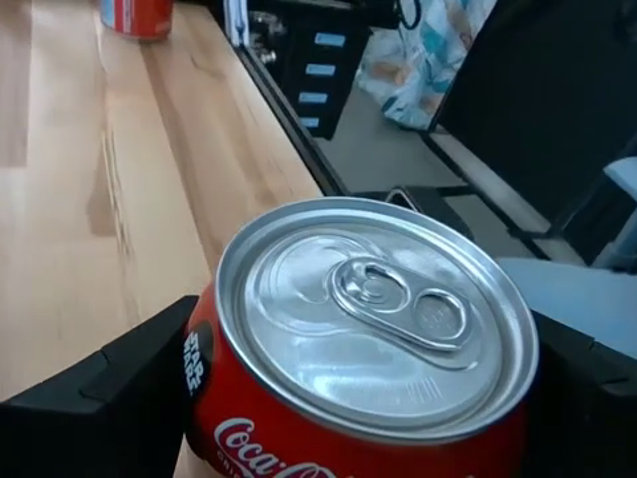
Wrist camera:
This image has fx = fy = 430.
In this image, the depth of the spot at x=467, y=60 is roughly 2.22 metres.
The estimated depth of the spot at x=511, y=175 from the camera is 2.14 metres.
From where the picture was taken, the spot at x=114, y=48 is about 0.38 metres away.
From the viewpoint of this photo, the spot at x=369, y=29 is 0.61 metres away.
